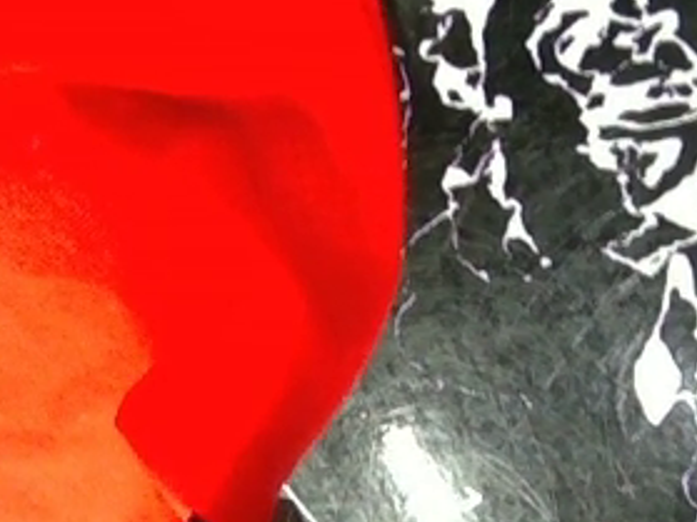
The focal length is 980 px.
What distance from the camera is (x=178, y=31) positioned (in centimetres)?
12.7

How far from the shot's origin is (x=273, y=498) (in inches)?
5.40

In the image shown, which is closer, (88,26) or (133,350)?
(88,26)

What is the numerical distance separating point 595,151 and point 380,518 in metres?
0.079

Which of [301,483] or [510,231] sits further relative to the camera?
[301,483]

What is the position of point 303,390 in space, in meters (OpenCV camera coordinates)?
(-0.007, 0.020, 0.151)

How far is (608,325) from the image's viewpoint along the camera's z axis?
0.475 feet

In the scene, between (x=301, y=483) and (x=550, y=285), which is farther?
(x=301, y=483)

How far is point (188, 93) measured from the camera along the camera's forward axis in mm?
134

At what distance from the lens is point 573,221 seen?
0.136m

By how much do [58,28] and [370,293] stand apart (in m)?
0.056

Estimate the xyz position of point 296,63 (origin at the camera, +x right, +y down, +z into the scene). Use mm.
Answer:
(-7, -25, 128)

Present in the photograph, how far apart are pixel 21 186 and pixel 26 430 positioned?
0.051 m

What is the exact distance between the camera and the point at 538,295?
0.472 feet

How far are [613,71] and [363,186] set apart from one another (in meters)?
0.035

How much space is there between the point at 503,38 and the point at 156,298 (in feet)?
0.214

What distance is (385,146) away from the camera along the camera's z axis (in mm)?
133

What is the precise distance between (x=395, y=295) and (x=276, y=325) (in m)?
0.019

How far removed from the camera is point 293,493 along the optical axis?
6.90 inches

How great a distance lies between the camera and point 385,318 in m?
0.150

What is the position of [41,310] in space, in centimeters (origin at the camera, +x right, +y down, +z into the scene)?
(-5.0, 0.8, 15.7)
